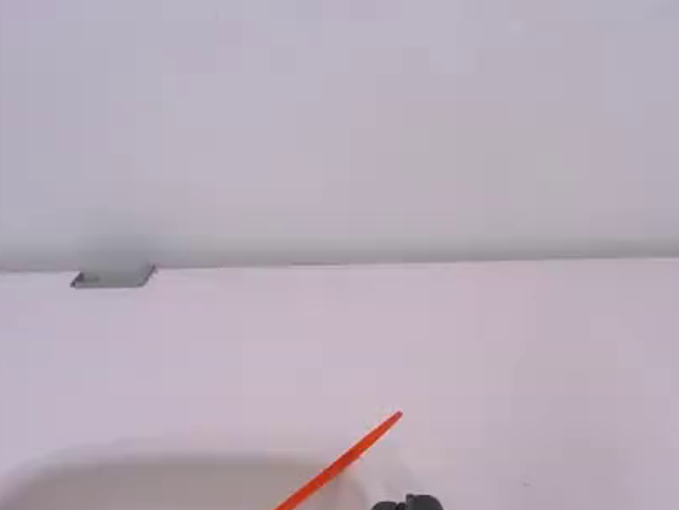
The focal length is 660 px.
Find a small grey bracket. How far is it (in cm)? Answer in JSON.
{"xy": [104, 278], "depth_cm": 57.4}
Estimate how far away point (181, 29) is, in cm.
50.2
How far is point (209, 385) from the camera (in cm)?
43.7
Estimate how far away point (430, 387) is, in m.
0.434
